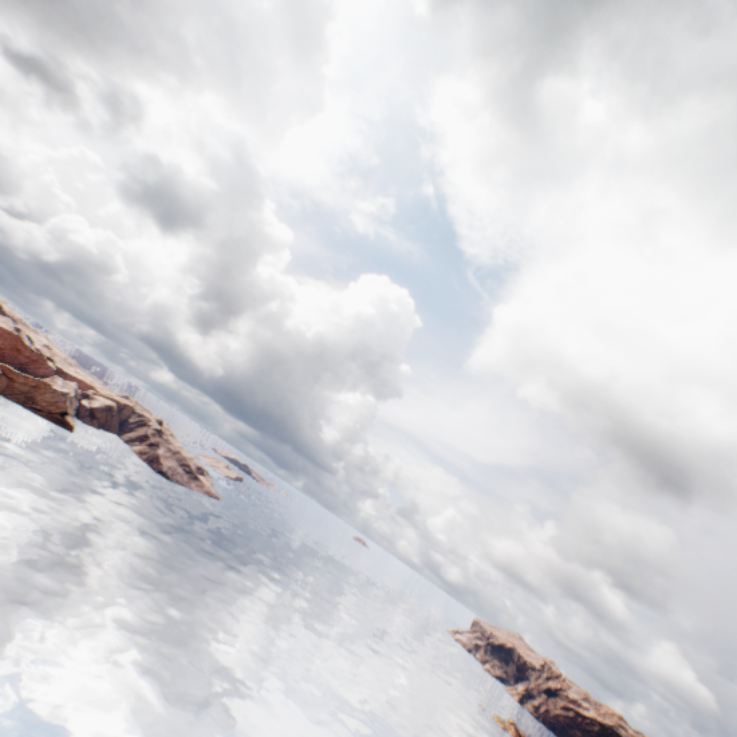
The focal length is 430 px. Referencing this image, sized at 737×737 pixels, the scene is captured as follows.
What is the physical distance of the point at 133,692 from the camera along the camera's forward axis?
38296 mm

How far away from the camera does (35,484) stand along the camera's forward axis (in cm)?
6655

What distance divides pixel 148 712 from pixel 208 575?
39811 mm

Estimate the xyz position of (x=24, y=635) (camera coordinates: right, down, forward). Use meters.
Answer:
(-28.62, 22.39, 36.78)

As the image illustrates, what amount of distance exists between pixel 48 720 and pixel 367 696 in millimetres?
52219

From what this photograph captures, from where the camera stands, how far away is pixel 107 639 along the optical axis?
4285 centimetres

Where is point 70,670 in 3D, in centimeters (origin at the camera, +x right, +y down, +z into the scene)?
(-2453, 2502, 3626)

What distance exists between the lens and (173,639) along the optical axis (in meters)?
49.9

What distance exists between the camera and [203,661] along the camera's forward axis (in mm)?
49410

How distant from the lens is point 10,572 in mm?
43294

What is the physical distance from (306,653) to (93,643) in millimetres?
38631

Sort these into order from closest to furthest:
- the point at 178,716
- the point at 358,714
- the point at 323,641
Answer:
the point at 178,716, the point at 358,714, the point at 323,641

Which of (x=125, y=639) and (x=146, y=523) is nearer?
(x=125, y=639)

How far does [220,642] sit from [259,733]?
49.0ft

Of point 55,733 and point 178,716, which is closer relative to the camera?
point 55,733

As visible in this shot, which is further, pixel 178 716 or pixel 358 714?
pixel 358 714

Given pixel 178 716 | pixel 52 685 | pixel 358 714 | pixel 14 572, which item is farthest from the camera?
pixel 358 714

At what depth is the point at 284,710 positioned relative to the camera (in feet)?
165

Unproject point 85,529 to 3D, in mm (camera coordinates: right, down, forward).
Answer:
(-40199, 23080, 62402)

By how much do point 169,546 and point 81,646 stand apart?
128 feet

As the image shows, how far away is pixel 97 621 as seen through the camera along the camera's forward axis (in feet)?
146

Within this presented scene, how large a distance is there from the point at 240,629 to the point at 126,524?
27253 mm

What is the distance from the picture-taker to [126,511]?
3152 inches
